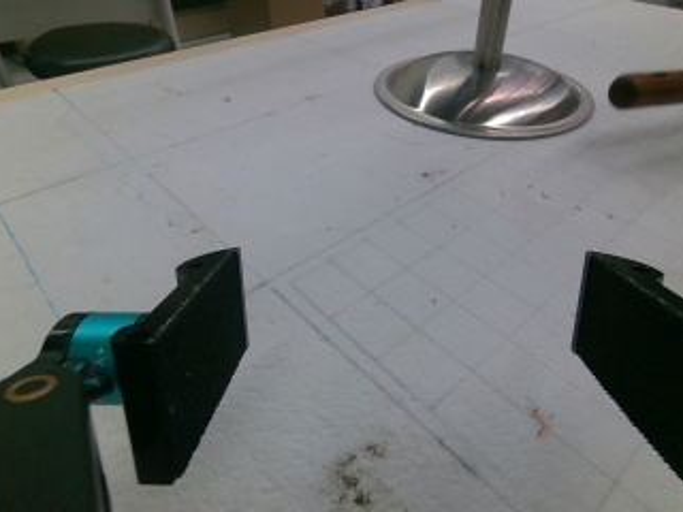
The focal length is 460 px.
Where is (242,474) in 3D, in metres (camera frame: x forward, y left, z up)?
(0.124, 0.026, -0.058)

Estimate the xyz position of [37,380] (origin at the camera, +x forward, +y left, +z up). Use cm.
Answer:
(6.6, 4.2, -1.7)

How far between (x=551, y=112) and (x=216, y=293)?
0.269m

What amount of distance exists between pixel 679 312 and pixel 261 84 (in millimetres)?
315

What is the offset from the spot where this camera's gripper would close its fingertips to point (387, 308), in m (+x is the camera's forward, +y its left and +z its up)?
(0.056, -0.001, -0.012)

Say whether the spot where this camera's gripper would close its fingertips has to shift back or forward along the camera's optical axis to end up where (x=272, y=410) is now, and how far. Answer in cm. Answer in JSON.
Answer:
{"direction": "forward", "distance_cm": 2.5}

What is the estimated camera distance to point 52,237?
7.95 inches

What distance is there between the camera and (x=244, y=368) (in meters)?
0.150

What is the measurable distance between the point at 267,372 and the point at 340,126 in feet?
0.579

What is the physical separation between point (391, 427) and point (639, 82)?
0.231 m

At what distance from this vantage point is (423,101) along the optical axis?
0.295m

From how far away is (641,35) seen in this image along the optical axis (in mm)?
433

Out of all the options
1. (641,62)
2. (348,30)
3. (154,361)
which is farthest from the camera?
(348,30)

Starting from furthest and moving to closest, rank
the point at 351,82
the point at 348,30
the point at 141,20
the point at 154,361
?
the point at 141,20 > the point at 348,30 > the point at 351,82 > the point at 154,361

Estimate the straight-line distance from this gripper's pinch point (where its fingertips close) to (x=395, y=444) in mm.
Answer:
48

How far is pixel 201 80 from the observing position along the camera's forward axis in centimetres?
34.1

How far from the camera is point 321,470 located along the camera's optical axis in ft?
0.408

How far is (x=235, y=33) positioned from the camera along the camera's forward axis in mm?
2307

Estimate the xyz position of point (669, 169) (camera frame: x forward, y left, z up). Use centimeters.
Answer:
(24.1, -17.8, 4.7)

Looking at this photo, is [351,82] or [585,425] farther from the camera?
[351,82]

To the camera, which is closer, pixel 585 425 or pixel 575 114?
pixel 585 425

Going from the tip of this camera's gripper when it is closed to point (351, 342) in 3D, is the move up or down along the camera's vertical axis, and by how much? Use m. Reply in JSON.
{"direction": "down", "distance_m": 0.022}

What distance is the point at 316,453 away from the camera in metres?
0.128

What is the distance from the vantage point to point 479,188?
22.8cm

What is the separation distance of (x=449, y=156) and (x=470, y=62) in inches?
4.34

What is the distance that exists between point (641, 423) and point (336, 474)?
76 mm

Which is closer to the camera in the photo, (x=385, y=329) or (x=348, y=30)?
(x=385, y=329)
